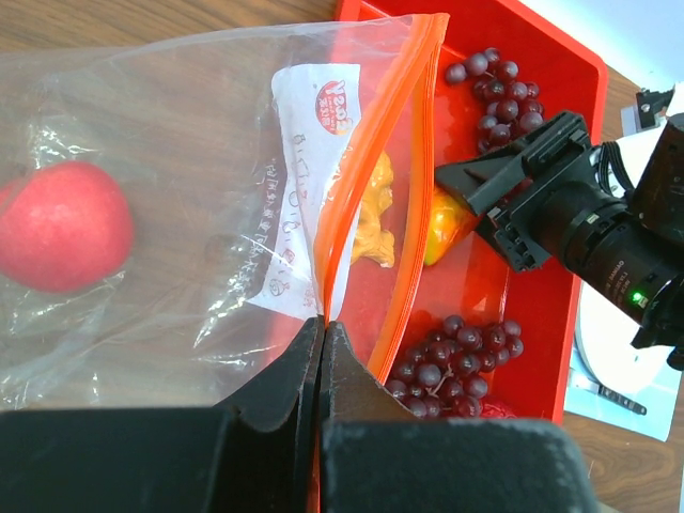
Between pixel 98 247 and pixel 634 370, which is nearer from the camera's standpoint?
pixel 98 247

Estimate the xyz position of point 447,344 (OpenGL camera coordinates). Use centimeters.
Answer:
(8.6, -7.4, -36.5)

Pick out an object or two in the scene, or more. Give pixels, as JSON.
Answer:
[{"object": "clear crinkly bag", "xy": [192, 139]}]

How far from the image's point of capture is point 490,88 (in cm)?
40.9

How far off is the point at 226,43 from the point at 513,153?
0.236m

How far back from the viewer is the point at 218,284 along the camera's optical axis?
1.035 ft

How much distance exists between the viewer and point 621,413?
0.547 m

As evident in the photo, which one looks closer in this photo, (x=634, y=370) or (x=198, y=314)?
(x=198, y=314)

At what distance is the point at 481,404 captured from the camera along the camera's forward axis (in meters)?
0.379

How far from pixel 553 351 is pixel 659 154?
0.234 metres

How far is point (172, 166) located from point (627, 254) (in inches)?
12.18

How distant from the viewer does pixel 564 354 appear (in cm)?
39.0

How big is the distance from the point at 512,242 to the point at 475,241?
0.364 ft

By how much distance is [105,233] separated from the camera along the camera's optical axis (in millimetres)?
270

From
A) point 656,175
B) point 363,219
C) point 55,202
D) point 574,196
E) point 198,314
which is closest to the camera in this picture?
point 656,175

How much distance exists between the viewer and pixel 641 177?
22.9 centimetres

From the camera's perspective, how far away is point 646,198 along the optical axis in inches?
8.90

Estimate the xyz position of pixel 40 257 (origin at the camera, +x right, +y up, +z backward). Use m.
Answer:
(-0.189, 0.002, -0.253)
